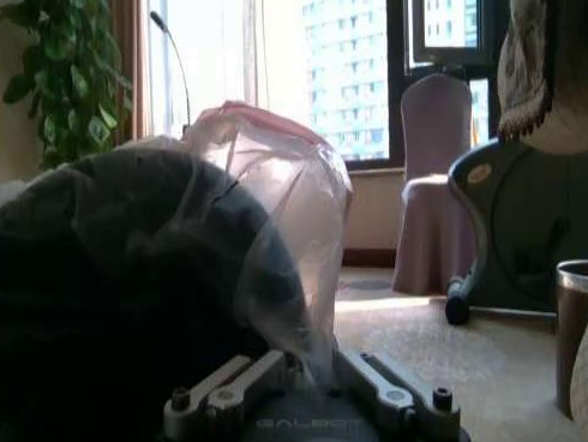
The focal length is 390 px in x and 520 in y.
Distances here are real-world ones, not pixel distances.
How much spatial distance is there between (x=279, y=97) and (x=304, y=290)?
2.645m

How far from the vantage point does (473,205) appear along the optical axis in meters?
1.565

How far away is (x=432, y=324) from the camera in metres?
1.460

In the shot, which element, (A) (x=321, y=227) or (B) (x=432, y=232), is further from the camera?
(B) (x=432, y=232)

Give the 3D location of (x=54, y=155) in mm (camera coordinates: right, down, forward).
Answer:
(-1495, -305, 2358)

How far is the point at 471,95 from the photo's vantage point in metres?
2.310

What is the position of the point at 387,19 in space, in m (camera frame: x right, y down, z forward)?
(0.610, -0.995, 2.596)

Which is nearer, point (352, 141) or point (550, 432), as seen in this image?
point (550, 432)

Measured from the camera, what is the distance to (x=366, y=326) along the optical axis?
1.468m

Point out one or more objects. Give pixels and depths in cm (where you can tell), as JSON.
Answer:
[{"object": "metal cylinder bin", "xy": [576, 330]}, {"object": "bunched translucent bag", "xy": [274, 204], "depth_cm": 21.3}]

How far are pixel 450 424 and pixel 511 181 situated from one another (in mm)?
1579

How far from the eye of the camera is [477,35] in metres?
2.380

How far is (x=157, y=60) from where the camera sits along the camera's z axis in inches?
120.49

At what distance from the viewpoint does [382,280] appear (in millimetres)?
2153

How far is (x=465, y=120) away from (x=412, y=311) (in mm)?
1082

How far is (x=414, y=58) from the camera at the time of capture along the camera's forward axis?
2.349 metres

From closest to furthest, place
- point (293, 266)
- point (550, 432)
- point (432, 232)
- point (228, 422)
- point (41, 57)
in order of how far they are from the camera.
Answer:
point (228, 422), point (293, 266), point (550, 432), point (432, 232), point (41, 57)

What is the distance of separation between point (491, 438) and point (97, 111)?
2543 mm
